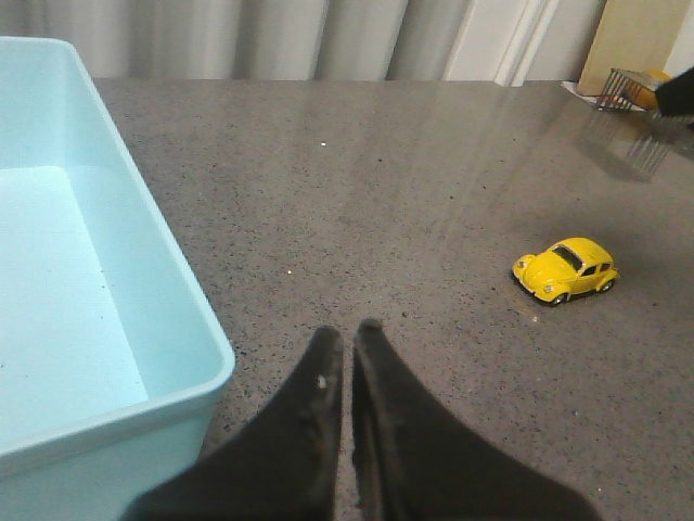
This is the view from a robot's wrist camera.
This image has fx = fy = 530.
Q1. What is the depth gap between the gripper fingertips and the yellow beetle, along the approach direction only? Roughly is fine.
A1. ~31 centimeters.

Q2. Could you work out how far sideways the hand has to go to line up with the yellow beetle? Roughly is fine.
A2. 19 centimeters right.

